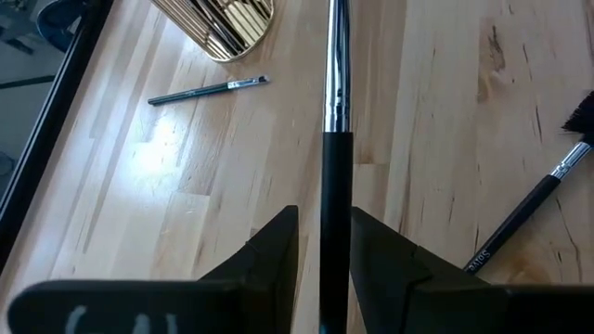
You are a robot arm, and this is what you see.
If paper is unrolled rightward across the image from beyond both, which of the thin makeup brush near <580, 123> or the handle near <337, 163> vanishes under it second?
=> the thin makeup brush
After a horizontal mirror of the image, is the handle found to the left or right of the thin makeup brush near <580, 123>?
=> right
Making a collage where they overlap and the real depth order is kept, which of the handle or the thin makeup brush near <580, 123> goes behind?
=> the thin makeup brush
